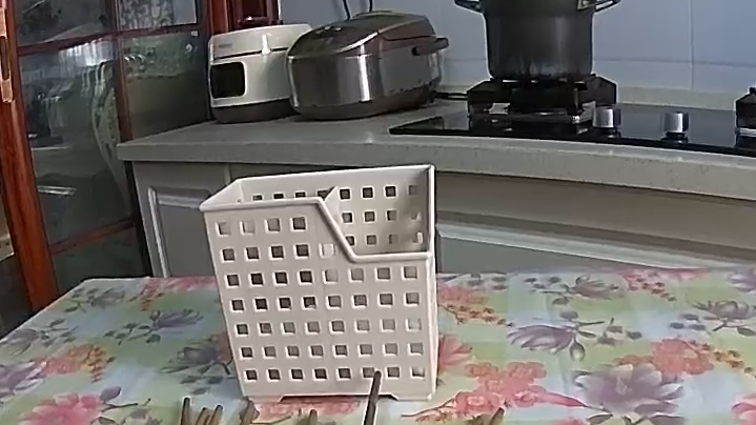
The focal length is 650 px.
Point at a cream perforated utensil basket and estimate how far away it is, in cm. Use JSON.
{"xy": [322, 261], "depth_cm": 40.9}
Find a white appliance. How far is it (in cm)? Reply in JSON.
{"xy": [246, 62], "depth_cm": 138.2}
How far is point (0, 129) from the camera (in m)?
1.21
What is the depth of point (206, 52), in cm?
174.7
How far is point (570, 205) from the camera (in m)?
0.85
